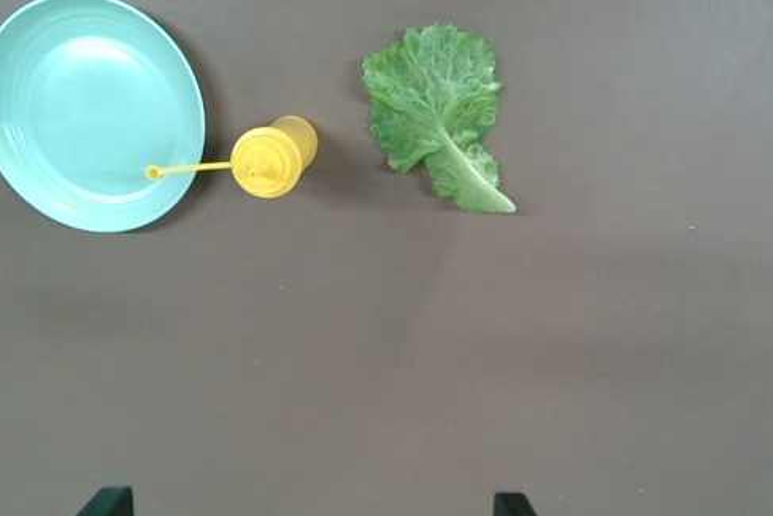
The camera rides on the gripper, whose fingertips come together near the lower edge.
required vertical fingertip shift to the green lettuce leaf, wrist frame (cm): up by 18
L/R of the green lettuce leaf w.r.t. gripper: right
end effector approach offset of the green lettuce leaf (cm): 37
